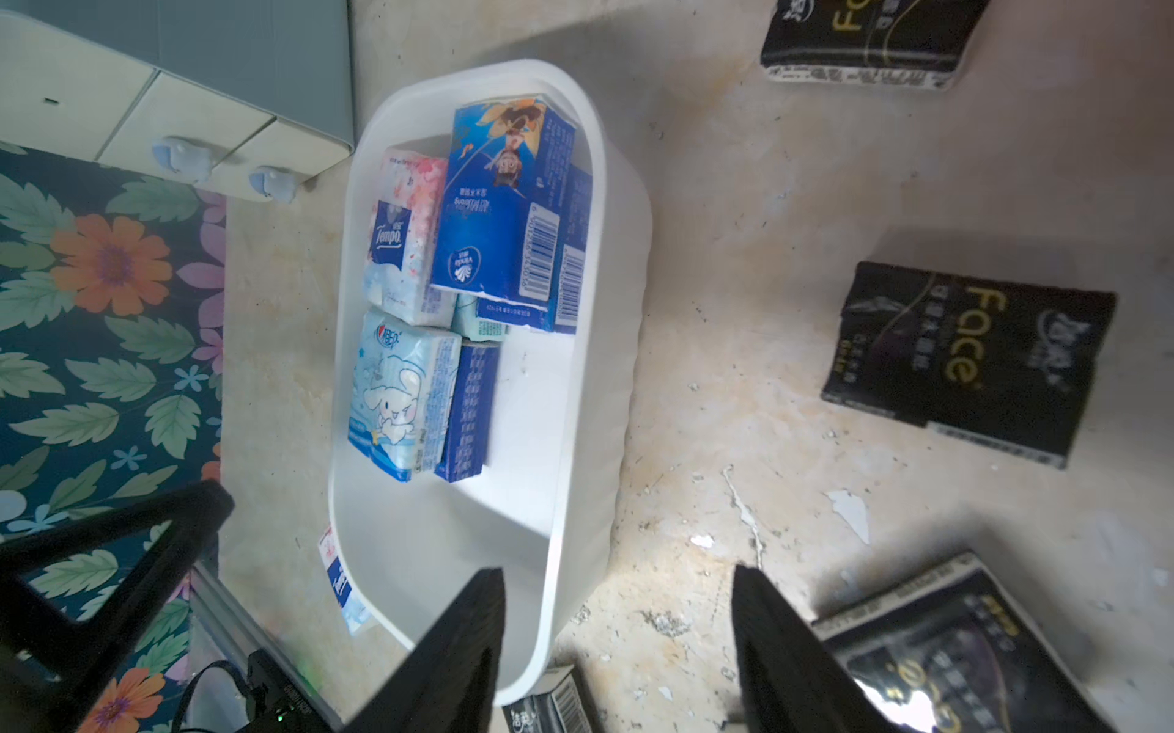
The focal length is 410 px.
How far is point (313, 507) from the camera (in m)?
0.38
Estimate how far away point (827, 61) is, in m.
0.14
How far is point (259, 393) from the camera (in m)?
0.43
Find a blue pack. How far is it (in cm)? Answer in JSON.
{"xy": [511, 138], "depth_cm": 15.8}
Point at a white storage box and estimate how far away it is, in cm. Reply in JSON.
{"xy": [523, 517], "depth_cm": 23.7}
